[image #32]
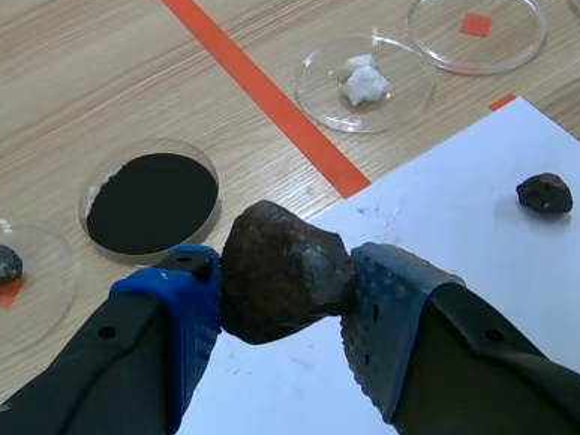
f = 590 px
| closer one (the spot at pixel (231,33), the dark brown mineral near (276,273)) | dark brown mineral near (276,273) |
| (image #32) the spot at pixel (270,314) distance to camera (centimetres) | 13 |
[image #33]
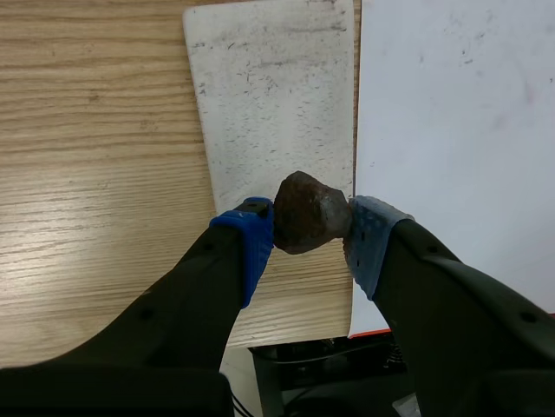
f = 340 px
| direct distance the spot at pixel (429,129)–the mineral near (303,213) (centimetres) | 7 |
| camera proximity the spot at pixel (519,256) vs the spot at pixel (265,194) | spot at pixel (265,194) |
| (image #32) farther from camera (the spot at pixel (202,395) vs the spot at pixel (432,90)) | spot at pixel (432,90) |
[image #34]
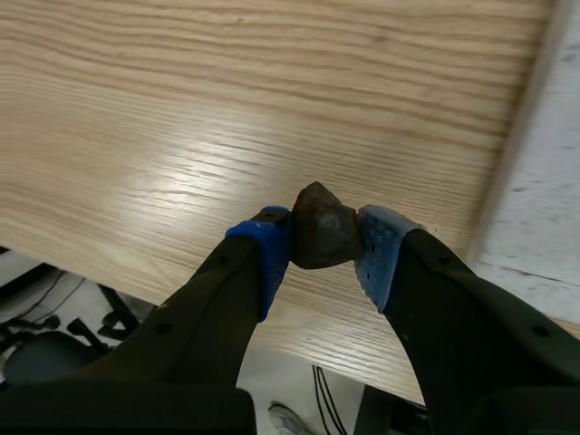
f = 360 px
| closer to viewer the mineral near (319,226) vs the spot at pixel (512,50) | spot at pixel (512,50) |
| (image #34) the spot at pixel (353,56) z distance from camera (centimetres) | 11 |
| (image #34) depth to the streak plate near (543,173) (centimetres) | 9 |
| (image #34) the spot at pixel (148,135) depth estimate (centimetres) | 15 |
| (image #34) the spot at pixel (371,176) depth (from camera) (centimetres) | 12 |
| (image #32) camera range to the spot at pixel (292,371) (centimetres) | 29 |
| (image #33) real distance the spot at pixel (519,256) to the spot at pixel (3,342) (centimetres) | 29 |
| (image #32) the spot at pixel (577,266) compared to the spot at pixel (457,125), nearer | spot at pixel (577,266) |
